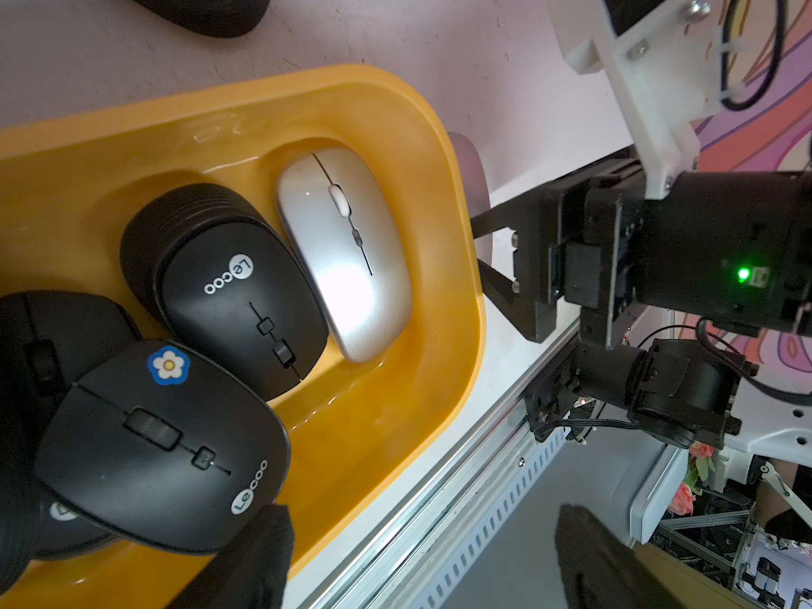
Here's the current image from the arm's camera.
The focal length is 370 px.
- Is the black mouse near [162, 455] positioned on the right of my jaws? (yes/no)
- no
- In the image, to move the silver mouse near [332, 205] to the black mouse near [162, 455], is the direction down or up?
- down
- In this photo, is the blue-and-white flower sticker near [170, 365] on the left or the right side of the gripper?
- left
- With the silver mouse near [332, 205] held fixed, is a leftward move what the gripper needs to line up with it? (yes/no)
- yes
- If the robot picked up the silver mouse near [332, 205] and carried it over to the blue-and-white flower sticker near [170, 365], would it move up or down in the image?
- down
